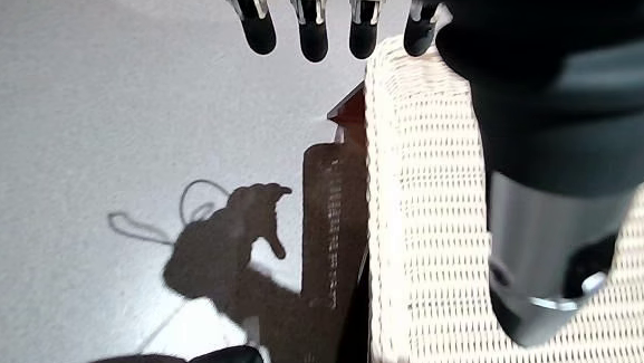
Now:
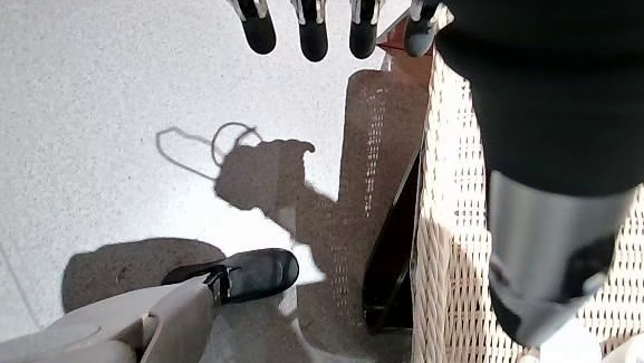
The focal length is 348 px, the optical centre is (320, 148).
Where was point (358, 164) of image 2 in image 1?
[320, 240]
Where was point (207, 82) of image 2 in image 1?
[157, 172]
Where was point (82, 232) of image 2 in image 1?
[19, 355]
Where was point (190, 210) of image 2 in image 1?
[141, 314]
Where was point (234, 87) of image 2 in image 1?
[187, 174]
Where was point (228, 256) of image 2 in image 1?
[186, 361]
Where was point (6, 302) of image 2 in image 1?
out of view
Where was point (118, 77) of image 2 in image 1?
[61, 177]
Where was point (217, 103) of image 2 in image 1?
[168, 193]
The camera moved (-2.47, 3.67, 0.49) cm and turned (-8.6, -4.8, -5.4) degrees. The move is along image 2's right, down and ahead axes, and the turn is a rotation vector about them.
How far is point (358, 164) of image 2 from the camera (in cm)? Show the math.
Match in image 1: (320, 240)
Lens distortion: small
Corrected for the turn = (320, 240) rotated by (8.6, 4.8, 5.4) degrees = (343, 187)
Parallax in y = 187 − 164 = 23 px
Pixels from centre = 187 − 148 = 39 px
Depth = (focal length × move down − pixels from centre × move ahead) / parallax = (348 × 3.67 − 39 × 0.49) / 23 = (1277.16 − 19.11) / 23 = 1258.05 / 23 = 54.7 cm
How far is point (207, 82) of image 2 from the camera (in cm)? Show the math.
Match in image 1: (157, 172)
Lens distortion: small
Corrected for the turn = (157, 172) rotated by (8.6, 4.8, 5.4) degrees = (192, 106)
Parallax in y = 106 − 82 = 24 px
Pixels from centre = 106 − 148 = -42 px
Depth = (focal length × move down − pixels from centre × move ahead) / parallax = (348 × 3.67 − (-42) × 0.49) / 24 = (1277.16 − (-20.58)) / 24 = 1297.74 / 24 = 54.1 cm
